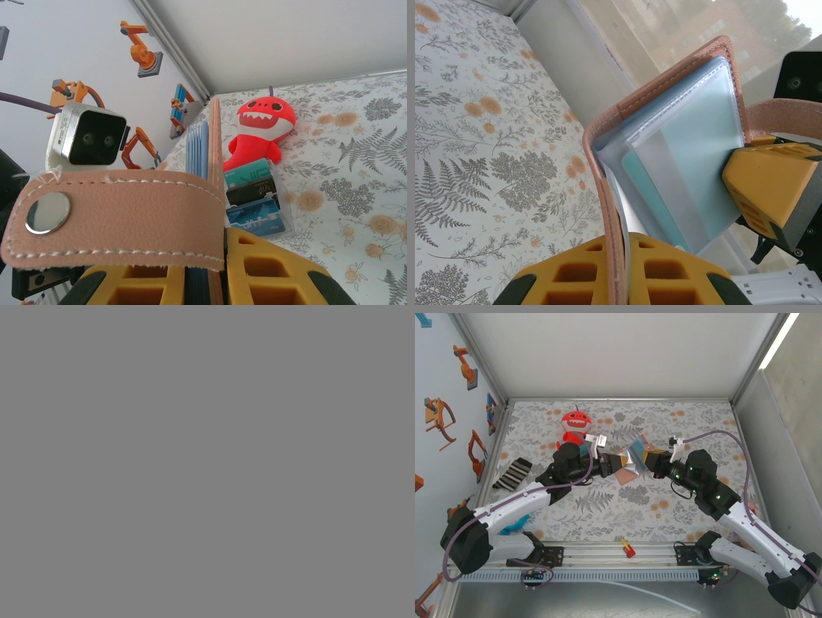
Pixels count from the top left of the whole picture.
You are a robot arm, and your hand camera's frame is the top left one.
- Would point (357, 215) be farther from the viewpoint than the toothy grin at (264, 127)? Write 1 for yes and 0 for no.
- 0
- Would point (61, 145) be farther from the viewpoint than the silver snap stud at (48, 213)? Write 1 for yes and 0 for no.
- 1
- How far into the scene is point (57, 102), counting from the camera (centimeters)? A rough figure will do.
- About 67 cm.
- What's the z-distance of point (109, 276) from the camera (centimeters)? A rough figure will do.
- About 6 cm.
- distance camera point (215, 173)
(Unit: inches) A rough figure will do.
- About 3 in.
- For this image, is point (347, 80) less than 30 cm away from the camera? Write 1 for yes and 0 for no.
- 0
